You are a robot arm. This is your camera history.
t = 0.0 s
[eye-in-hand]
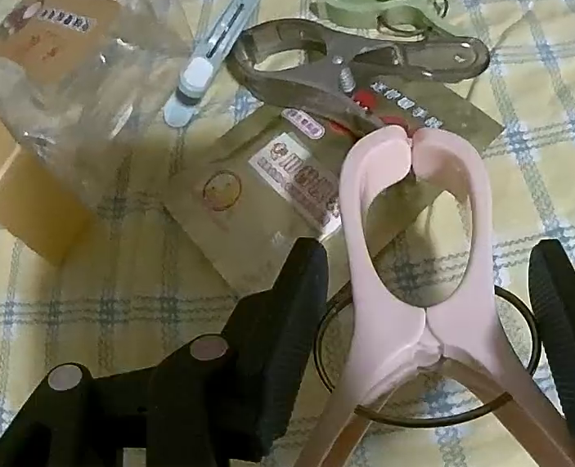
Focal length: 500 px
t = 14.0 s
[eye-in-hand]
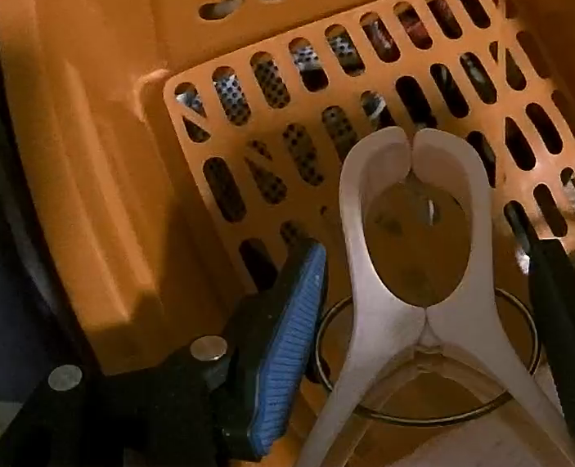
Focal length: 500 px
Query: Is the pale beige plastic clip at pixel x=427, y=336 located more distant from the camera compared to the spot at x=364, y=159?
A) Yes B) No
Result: B
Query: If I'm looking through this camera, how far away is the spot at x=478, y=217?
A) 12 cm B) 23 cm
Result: A
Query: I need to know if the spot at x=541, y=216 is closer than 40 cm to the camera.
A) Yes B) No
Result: A
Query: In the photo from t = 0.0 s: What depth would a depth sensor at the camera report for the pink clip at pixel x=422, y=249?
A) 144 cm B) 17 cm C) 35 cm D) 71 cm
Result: B
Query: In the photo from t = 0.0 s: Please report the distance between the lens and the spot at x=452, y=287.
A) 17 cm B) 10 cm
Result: A
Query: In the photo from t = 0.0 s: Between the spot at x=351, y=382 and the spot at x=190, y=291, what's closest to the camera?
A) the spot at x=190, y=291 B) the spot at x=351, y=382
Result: B
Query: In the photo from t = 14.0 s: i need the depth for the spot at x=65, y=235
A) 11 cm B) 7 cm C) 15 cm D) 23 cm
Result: A
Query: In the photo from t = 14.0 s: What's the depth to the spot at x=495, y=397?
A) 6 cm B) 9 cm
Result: B
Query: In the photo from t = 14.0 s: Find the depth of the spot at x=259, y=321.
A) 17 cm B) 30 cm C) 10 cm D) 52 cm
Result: C
